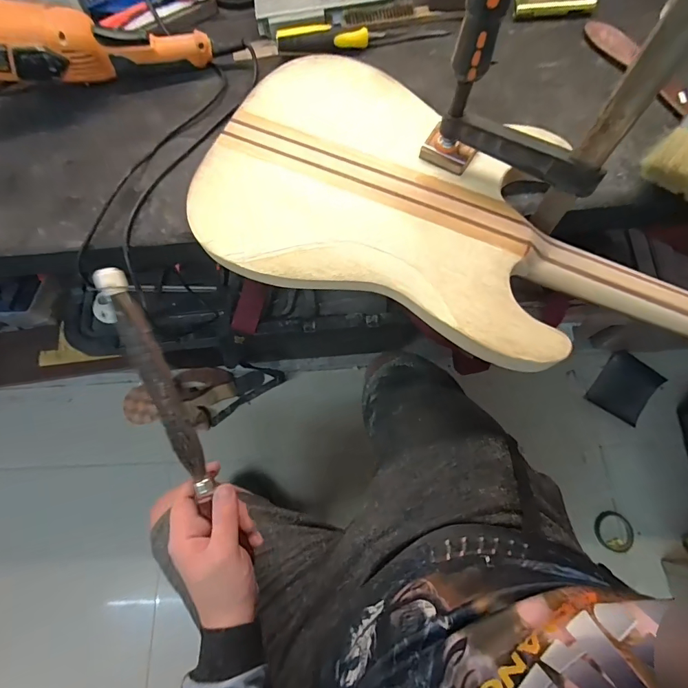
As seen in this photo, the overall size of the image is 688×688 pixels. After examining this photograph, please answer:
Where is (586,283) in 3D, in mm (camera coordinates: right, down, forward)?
(256, -64, 418)

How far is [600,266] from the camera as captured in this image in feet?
1.405

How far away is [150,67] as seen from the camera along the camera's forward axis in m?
0.559

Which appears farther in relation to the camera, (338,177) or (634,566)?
(634,566)

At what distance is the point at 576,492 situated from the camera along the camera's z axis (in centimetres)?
106.1

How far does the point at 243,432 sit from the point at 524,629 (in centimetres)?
99.2

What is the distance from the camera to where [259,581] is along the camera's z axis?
19.36 inches

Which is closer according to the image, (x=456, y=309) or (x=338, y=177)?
(x=456, y=309)

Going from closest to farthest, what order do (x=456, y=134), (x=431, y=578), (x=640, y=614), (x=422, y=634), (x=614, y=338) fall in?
(x=640, y=614), (x=422, y=634), (x=431, y=578), (x=456, y=134), (x=614, y=338)

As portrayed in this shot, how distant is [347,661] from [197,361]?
3.199ft

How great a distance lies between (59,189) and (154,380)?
0.328 m

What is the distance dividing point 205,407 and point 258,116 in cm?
88.3

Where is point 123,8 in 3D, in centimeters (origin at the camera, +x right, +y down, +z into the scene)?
(-34.9, -53.0, 62.7)

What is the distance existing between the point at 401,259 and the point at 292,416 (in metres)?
0.835

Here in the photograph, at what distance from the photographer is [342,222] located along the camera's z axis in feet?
1.433

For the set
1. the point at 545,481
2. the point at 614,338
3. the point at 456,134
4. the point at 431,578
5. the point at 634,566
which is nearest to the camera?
the point at 431,578

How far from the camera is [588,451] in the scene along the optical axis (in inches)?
42.93

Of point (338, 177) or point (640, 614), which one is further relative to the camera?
point (338, 177)

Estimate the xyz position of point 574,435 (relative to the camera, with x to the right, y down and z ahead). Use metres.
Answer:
(0.642, 0.256, 1.107)

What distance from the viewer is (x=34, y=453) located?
120.7 centimetres

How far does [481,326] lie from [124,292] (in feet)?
1.142

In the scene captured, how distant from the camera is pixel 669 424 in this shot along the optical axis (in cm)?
109.7

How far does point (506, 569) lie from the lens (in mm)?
350
